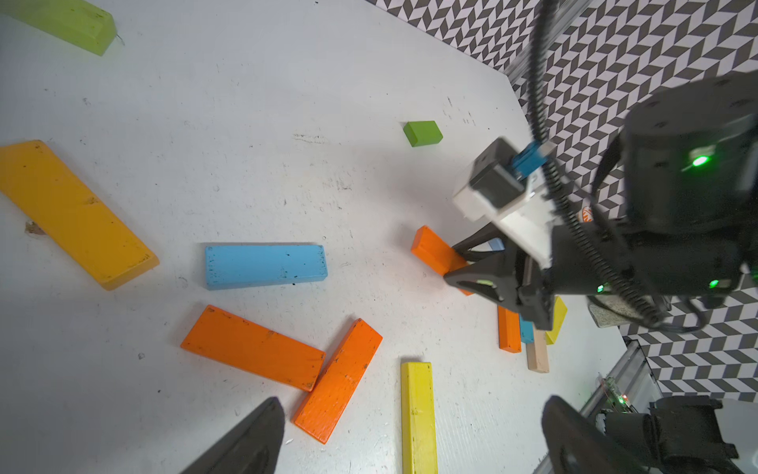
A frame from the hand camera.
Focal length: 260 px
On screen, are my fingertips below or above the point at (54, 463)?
above
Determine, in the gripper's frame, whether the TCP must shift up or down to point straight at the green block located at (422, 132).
up
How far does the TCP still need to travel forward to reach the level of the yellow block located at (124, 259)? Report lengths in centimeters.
~8.6 cm
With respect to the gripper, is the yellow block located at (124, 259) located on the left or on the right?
left
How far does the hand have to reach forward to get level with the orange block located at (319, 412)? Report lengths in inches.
~2.7 in
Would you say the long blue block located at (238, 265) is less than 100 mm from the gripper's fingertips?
no
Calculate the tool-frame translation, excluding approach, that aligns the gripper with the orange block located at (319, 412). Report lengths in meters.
0.064 m to the left, 0.106 m down
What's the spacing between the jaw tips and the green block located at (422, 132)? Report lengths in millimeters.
~375 mm
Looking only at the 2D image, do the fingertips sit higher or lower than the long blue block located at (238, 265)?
lower
